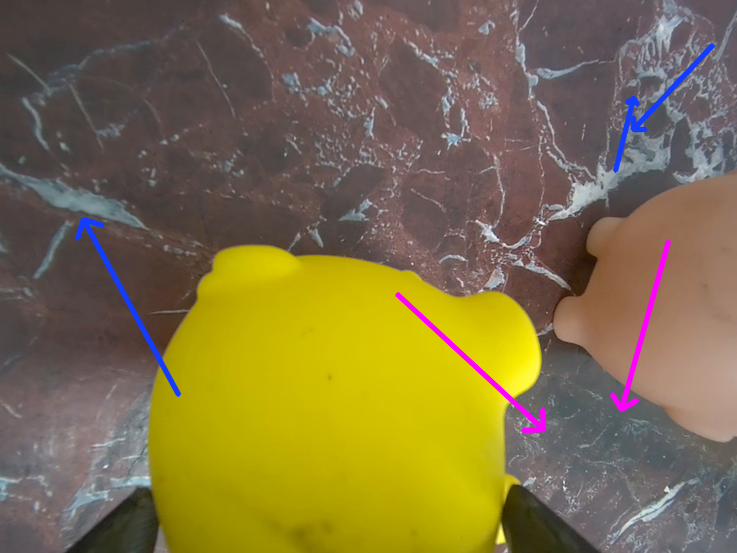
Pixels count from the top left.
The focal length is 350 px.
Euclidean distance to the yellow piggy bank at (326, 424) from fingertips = 1.4 inches
